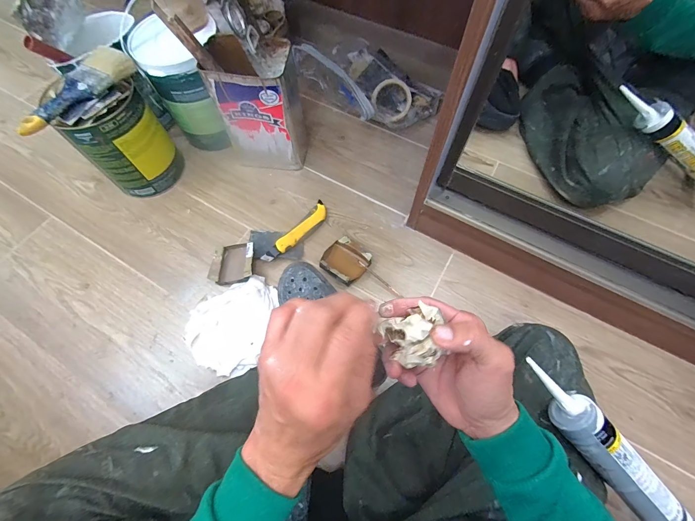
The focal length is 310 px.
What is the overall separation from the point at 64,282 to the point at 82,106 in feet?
1.126

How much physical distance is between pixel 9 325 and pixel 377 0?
3.969 ft

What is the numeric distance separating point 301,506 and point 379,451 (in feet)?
0.415

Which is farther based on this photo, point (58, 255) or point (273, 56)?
point (58, 255)

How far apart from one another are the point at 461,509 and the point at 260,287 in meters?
0.456

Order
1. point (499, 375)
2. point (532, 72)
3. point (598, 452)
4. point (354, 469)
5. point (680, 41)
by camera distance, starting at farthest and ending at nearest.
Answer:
1. point (532, 72)
2. point (680, 41)
3. point (354, 469)
4. point (598, 452)
5. point (499, 375)

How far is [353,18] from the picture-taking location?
3.046ft

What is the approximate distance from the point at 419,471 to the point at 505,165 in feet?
2.175

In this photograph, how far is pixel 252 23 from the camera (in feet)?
1.742

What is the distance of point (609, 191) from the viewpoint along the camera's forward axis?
0.604 meters

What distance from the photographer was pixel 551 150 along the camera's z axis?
0.697 meters

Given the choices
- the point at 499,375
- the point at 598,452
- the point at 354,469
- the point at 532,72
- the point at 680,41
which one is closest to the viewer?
the point at 499,375

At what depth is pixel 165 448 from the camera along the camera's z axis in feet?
1.137

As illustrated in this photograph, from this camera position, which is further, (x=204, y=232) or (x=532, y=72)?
(x=532, y=72)

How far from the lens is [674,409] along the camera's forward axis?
537 mm

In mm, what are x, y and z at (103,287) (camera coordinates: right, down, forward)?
(-492, 54, 631)

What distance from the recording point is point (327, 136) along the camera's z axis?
77.5cm

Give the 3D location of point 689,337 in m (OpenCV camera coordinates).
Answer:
(0.563, 0.126, 0.512)

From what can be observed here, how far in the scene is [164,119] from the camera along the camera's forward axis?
77.3cm

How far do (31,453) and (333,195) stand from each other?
0.693 meters

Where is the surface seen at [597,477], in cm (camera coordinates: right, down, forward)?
(31.6, 27.4, 39.3)

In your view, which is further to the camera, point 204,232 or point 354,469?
point 204,232

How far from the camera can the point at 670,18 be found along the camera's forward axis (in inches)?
22.94
